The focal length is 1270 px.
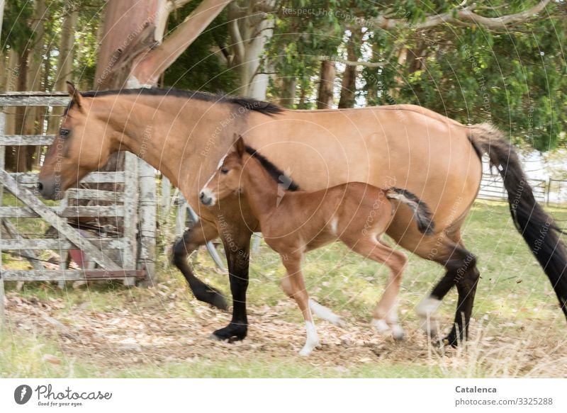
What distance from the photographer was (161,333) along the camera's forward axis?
1359 cm

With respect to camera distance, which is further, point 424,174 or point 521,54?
point 521,54

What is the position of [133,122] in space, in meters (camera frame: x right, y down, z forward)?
(-1.50, -0.84, 12.68)

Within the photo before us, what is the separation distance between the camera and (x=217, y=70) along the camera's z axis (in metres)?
21.8

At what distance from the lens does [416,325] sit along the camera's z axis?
1391 cm

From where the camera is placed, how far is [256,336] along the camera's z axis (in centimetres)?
1321

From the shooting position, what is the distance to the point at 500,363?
10641mm

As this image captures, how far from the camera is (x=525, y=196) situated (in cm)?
1258

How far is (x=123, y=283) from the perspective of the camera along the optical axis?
16422 millimetres

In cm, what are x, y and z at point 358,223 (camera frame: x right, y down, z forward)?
(66, 15, 1103)

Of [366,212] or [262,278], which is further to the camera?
[262,278]

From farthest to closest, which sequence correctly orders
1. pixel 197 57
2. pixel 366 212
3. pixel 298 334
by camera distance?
1. pixel 197 57
2. pixel 298 334
3. pixel 366 212

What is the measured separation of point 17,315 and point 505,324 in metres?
5.45

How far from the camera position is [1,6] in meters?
12.5

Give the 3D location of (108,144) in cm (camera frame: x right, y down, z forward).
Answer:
(-177, -62, 1283)

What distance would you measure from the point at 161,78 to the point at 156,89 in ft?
28.3

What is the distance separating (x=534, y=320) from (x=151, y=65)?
589 centimetres

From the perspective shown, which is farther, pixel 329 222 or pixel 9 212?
pixel 9 212

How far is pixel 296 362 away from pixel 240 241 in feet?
5.94

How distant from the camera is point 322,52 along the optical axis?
16.5 metres

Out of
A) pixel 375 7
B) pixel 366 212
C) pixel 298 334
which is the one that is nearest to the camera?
pixel 366 212

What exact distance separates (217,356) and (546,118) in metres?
12.1

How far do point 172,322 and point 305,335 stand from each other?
1.81 metres
